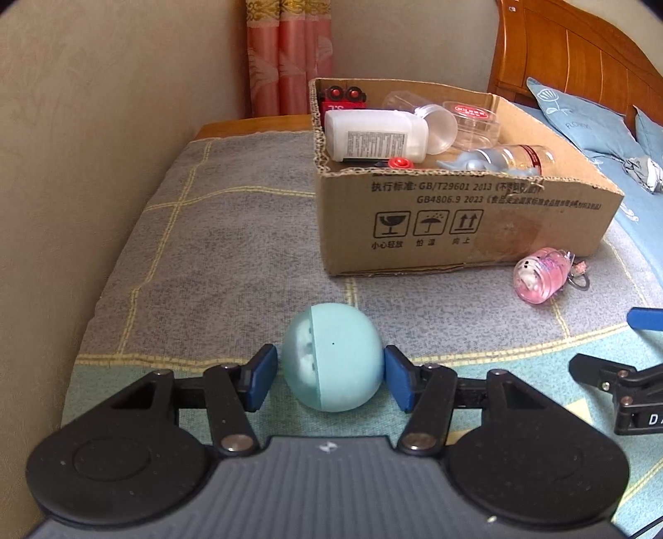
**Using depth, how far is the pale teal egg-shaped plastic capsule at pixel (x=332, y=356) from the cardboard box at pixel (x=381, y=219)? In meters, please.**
Measured point to point, the pale teal egg-shaped plastic capsule at pixel (x=332, y=356) and the cardboard box at pixel (x=381, y=219) are 0.079 m apart.

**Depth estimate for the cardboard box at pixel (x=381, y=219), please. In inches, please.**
Measured from the camera, the cardboard box at pixel (x=381, y=219) is 6.6 in away.

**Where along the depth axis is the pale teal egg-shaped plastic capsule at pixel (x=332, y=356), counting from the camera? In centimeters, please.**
The distance from the camera to the pale teal egg-shaped plastic capsule at pixel (x=332, y=356) is 13.4 cm.

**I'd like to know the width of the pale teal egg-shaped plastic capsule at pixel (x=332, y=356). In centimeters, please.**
In reality, the pale teal egg-shaped plastic capsule at pixel (x=332, y=356) is 4.8 cm wide.

